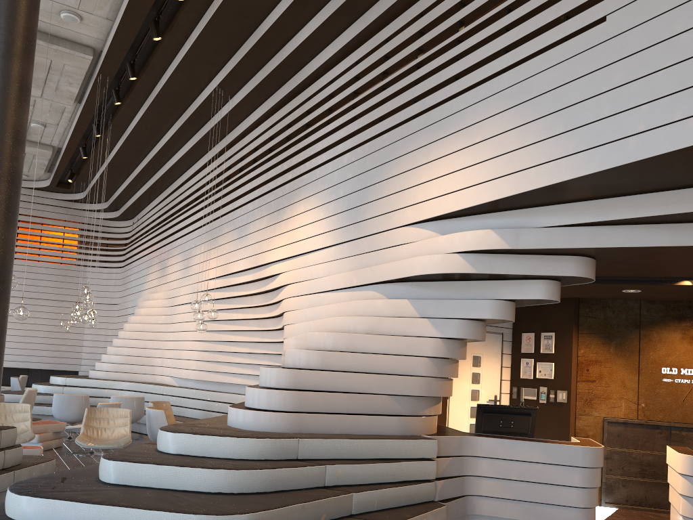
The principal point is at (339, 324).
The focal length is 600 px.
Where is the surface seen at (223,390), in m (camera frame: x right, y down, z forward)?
(-2.07, 1.17, 10.64)

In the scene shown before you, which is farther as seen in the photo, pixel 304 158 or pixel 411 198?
pixel 304 158

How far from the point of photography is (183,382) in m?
11.6

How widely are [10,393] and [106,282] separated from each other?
239 inches

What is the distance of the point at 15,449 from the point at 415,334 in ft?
12.8

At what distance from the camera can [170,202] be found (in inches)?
545

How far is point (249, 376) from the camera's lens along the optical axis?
1004cm

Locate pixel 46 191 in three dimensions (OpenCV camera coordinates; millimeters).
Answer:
(-8351, -3795, 16994)

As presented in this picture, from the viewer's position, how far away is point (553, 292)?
5.13 meters

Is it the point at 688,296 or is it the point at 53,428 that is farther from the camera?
the point at 53,428

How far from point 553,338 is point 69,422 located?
7.67m

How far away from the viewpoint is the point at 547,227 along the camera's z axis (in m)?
4.83

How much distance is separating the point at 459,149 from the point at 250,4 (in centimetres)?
373

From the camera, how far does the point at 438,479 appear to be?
532 cm

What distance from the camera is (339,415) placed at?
200 inches

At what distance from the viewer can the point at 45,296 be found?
55.6 feet

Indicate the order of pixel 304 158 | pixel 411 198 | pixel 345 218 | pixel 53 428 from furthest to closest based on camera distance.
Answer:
pixel 53 428 > pixel 304 158 > pixel 345 218 > pixel 411 198

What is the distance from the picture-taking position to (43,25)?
8.65 metres

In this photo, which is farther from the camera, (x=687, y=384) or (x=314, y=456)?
(x=687, y=384)

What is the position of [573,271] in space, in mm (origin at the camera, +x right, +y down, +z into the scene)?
(1932, -435, 4926)

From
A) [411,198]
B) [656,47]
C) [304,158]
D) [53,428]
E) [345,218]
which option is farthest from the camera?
[53,428]

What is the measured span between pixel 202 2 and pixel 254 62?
1006mm

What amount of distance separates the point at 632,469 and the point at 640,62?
5084 mm
